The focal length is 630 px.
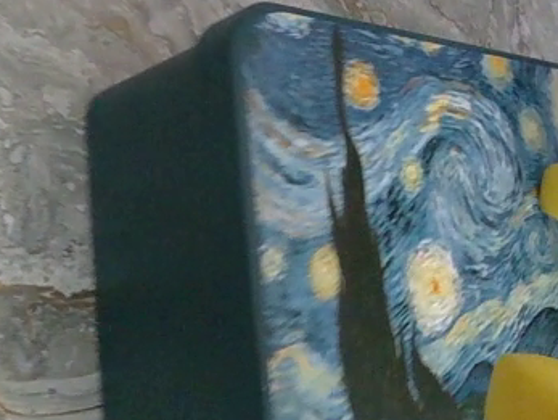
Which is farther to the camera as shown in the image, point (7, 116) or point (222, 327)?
point (7, 116)

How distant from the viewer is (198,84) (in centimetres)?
13.7

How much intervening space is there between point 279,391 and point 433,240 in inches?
2.49

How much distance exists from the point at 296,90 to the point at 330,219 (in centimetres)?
2.9

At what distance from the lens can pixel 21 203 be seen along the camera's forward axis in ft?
0.552

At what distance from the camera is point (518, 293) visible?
197 mm

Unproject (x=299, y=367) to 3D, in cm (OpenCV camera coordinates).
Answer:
(0.4, 3.2, 13.3)

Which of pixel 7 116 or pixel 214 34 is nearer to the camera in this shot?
pixel 214 34

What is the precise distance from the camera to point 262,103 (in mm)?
132

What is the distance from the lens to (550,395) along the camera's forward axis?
0.275ft

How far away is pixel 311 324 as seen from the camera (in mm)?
137

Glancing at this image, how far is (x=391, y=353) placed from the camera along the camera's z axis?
0.506ft

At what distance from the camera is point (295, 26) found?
14.1cm

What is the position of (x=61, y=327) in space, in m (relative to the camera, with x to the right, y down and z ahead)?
(-0.061, 0.033, 0.175)

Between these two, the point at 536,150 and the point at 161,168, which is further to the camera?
the point at 536,150

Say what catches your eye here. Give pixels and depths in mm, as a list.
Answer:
- painted box [375, 282]: 152 mm

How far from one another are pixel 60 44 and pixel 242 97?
8.1cm

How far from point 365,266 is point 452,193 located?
1.65 inches
